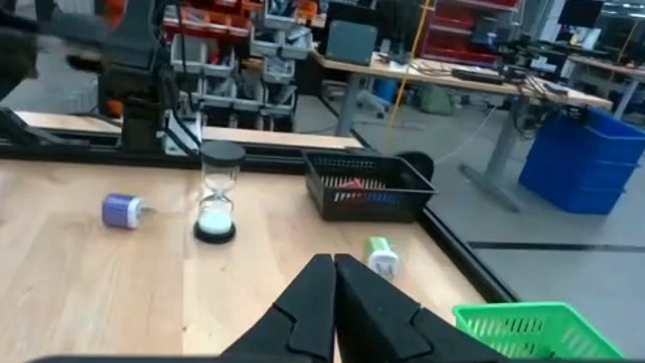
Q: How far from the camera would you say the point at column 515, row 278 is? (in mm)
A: 2076 millimeters
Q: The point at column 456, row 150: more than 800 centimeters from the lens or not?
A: no
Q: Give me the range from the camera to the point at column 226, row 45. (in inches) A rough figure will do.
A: 81 inches
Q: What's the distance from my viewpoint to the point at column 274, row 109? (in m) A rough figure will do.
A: 2.20 meters
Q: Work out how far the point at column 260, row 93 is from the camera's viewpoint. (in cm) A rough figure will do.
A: 218 centimeters
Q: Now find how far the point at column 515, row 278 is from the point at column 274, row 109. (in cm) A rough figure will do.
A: 145 centimeters
